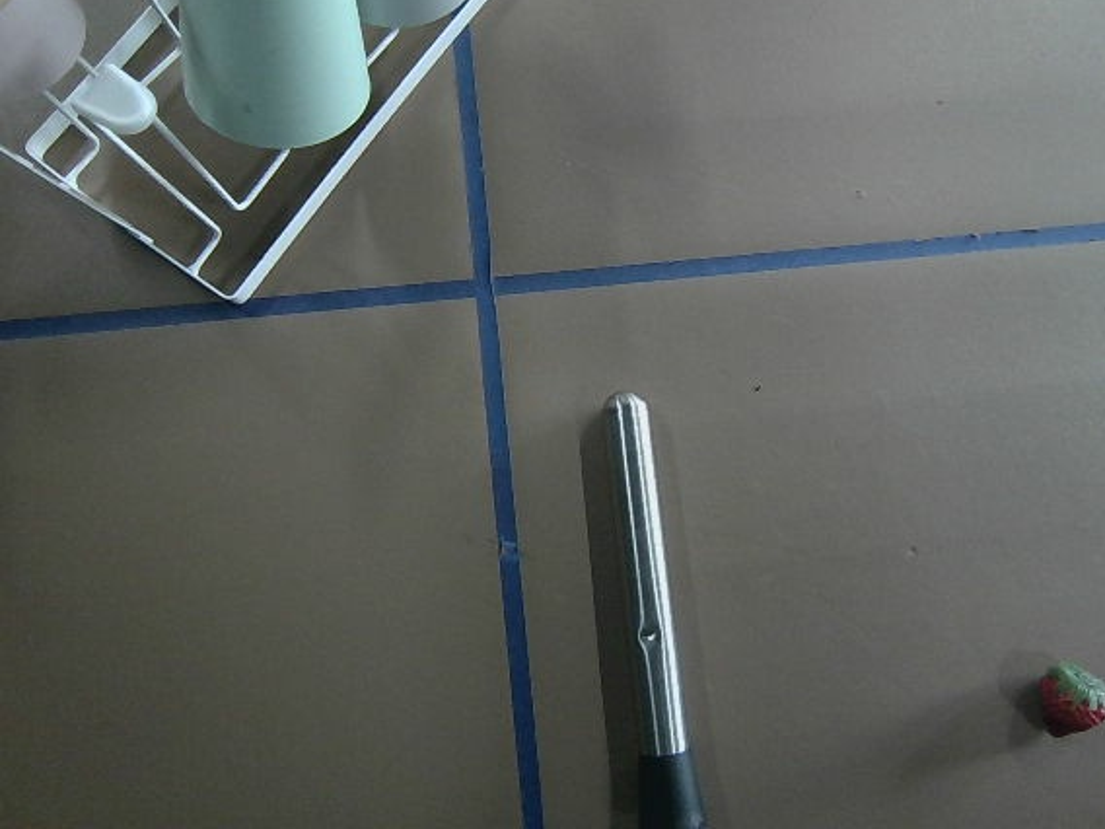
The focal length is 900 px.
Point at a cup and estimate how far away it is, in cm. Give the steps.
Position in the image: (275, 61)
Endpoints: (179, 24), (356, 16)
Apparent size = √((356 − 179)² + (24 − 16)²) = 177 px
Actual size ≈ 6.5 cm
Distance = focal length × actual size / apparent size = 900 × 6.5 / 177 = 33.1 cm
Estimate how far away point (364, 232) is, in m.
0.466
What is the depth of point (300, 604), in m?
0.439
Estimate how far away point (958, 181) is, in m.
0.494
